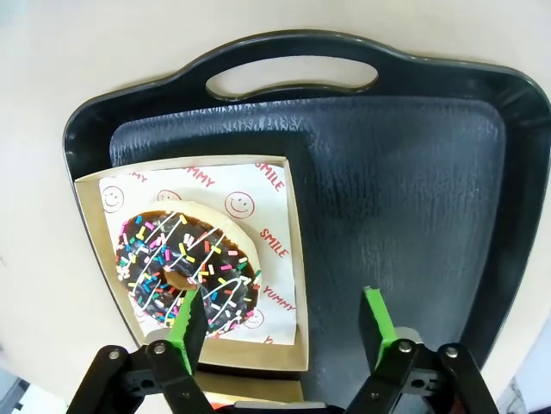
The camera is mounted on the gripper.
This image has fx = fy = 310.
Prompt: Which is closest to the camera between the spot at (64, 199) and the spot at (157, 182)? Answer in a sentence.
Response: Weighing the spot at (64, 199) against the spot at (157, 182) for camera distance, the nearer is the spot at (157, 182).

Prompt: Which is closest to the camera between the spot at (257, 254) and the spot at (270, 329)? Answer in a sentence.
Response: Weighing the spot at (257, 254) against the spot at (270, 329) for camera distance, the nearer is the spot at (257, 254).

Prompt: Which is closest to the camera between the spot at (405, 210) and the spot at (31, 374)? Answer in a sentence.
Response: Weighing the spot at (405, 210) against the spot at (31, 374) for camera distance, the nearer is the spot at (405, 210).

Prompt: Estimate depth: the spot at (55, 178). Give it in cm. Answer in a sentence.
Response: The camera sees the spot at (55, 178) at a depth of 20.2 cm.

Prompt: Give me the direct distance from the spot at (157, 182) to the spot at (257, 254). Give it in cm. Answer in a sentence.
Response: The spot at (257, 254) lies at a distance from the spot at (157, 182) of about 6.7 cm.

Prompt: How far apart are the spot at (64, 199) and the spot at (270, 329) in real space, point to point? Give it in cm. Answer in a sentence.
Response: The spot at (270, 329) lies at a distance from the spot at (64, 199) of about 18.9 cm.

